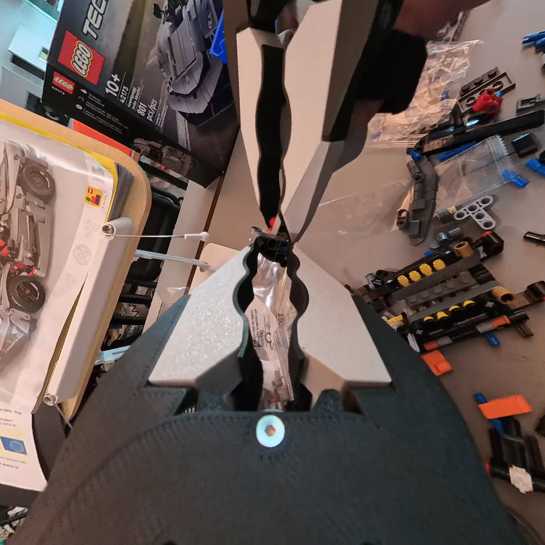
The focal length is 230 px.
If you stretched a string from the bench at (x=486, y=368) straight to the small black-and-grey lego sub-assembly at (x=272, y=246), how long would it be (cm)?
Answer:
About 16.2 cm apart.
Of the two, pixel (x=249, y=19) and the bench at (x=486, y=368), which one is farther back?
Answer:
It would be the bench at (x=486, y=368).
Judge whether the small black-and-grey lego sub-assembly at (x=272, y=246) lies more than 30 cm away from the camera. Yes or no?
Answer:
no
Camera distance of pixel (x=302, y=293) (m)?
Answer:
0.096 m, roughly.
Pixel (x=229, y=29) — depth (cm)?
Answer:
Pixel (x=229, y=29) sits about 11.7 cm away.
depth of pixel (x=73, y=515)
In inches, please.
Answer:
Estimated at 1.5 in.
